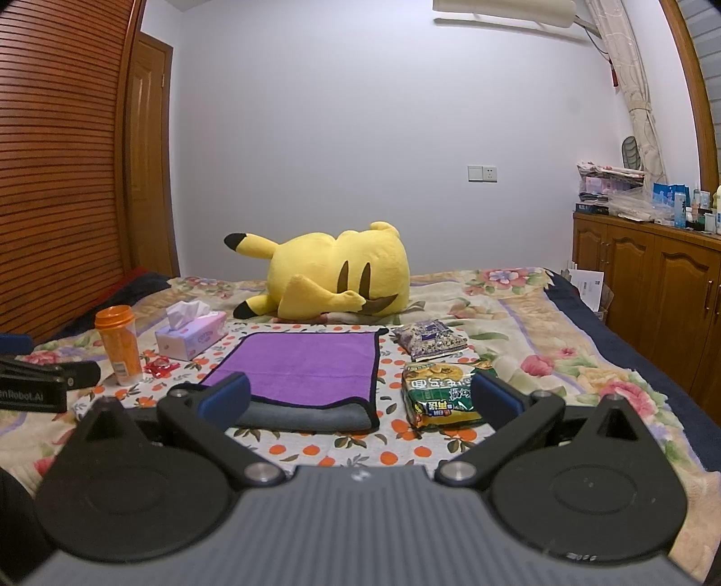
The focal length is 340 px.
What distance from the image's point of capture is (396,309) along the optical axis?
87.9 centimetres

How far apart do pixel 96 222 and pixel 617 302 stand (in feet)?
7.245

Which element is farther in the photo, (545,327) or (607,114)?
(607,114)

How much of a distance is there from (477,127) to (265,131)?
4.148ft

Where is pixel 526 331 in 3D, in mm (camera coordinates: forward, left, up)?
(730, -394, -83)

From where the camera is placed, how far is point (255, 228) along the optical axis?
198.9 cm

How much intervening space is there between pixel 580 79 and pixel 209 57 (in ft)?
8.131

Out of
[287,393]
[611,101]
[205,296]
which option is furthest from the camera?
[611,101]

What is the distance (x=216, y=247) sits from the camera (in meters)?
2.055

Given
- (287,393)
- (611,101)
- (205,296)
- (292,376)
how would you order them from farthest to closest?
(611,101)
(205,296)
(292,376)
(287,393)

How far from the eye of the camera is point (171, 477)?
4.8cm

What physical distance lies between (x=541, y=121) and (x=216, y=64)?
213.0 centimetres

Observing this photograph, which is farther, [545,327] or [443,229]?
[443,229]

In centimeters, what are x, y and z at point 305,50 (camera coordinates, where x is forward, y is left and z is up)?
(163.7, 35.1, 152.0)

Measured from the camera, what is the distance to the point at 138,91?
1433 mm

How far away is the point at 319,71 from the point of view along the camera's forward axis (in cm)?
167.5

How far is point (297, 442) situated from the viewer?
1.273 ft

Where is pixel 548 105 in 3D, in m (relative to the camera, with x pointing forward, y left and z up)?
(1.555, -1.133, 1.164)

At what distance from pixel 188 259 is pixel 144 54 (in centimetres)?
151.9

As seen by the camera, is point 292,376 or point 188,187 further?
point 188,187

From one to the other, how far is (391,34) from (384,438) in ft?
6.960

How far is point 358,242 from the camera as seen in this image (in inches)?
34.48

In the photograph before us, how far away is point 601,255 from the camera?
1427 mm
